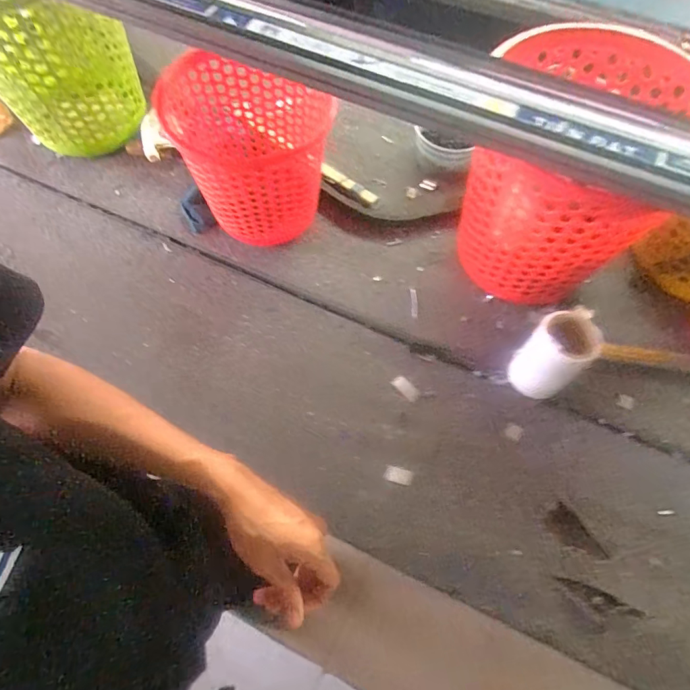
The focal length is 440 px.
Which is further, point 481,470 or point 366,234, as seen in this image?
point 366,234

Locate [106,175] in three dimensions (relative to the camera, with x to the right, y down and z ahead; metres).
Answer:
(-0.380, -0.271, 0.707)

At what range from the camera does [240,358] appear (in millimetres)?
587

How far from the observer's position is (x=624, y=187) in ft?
1.231

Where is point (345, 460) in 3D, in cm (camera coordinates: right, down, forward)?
(0.1, 13.8, 53.0)

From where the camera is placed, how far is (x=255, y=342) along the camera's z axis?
593 millimetres

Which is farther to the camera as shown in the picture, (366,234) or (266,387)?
(366,234)

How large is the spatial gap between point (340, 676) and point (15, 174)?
4.608 ft

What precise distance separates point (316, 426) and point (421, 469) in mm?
135

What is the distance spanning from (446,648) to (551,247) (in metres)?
1.216

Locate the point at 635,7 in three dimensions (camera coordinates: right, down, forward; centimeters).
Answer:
(76.8, -89.1, 116.9)

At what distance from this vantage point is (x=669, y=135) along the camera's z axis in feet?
1.226

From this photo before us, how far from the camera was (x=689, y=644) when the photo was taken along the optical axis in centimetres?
45.2

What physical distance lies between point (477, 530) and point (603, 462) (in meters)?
0.178

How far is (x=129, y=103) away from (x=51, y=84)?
12.5cm

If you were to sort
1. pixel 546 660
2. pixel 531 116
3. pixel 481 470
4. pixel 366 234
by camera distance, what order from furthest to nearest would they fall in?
pixel 546 660 > pixel 366 234 > pixel 481 470 > pixel 531 116

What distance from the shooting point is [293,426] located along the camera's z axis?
54.8cm

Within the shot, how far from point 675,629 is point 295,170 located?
63.2 centimetres

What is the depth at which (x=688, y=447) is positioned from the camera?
1.749ft

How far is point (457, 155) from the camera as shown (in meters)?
0.664

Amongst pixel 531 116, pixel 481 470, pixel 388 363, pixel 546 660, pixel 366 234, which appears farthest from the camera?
pixel 546 660

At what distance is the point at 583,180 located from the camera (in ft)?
1.262

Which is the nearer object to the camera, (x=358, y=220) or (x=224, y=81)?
(x=224, y=81)
